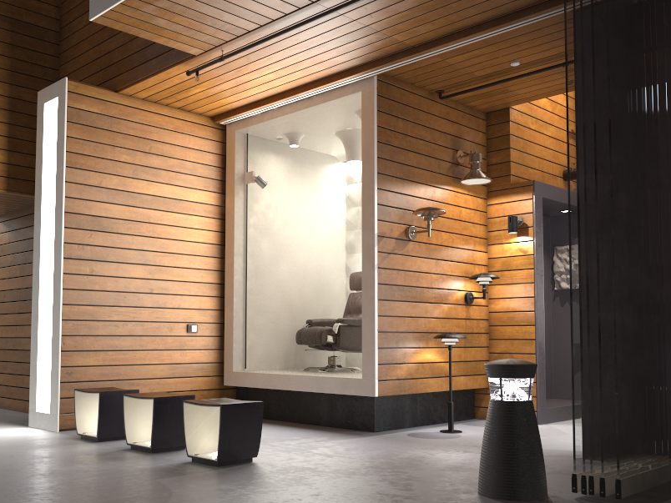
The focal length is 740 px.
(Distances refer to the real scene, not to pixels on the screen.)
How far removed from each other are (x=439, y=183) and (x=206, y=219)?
2351 mm

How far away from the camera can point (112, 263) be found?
6.65 meters

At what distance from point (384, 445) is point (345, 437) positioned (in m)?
0.49

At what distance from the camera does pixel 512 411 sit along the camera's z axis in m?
3.74

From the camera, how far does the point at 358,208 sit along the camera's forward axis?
339 inches

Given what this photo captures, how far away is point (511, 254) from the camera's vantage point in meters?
7.25

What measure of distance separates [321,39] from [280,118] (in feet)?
5.17

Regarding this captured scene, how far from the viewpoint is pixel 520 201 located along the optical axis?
7230 millimetres

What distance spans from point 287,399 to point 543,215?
3.56 meters

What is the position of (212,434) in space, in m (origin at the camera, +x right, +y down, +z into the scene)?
(-0.83, 1.23, 4.89)

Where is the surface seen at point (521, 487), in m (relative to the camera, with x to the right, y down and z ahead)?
(0.92, 1.17, 3.64)

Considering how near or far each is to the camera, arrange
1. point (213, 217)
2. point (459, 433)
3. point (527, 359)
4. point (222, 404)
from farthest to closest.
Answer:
1. point (213, 217)
2. point (527, 359)
3. point (459, 433)
4. point (222, 404)

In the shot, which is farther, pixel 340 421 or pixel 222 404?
pixel 340 421

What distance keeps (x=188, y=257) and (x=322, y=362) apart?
79.7 inches

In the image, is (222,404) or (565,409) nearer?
(222,404)

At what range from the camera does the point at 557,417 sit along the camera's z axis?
7145mm

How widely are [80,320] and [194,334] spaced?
1.20 metres

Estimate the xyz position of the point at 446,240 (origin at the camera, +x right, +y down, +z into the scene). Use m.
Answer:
(1.03, -0.10, 6.93)

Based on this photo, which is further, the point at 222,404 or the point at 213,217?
the point at 213,217

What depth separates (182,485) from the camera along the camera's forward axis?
12.9 feet

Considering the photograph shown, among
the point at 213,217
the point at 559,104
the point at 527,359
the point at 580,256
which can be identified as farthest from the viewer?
the point at 559,104

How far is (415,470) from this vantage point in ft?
14.6

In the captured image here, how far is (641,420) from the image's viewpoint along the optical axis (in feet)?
12.6
